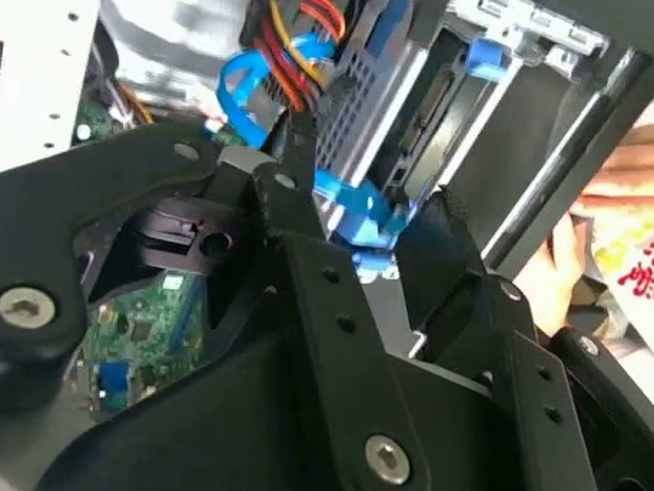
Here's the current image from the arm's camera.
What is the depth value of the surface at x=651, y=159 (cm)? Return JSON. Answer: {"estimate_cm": 46.0}
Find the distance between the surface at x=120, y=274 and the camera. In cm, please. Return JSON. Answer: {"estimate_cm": 10.4}
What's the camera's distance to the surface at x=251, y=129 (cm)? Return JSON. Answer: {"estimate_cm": 19.3}
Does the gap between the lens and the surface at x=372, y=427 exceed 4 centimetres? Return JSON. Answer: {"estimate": true}
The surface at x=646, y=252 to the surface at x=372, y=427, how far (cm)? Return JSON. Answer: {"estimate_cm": 77.3}
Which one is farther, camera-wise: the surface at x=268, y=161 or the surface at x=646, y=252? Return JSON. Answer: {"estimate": "surface at x=646, y=252"}
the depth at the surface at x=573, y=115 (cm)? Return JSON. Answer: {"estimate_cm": 24.2}
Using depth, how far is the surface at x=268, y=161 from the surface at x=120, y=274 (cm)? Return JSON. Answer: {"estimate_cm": 4.0}
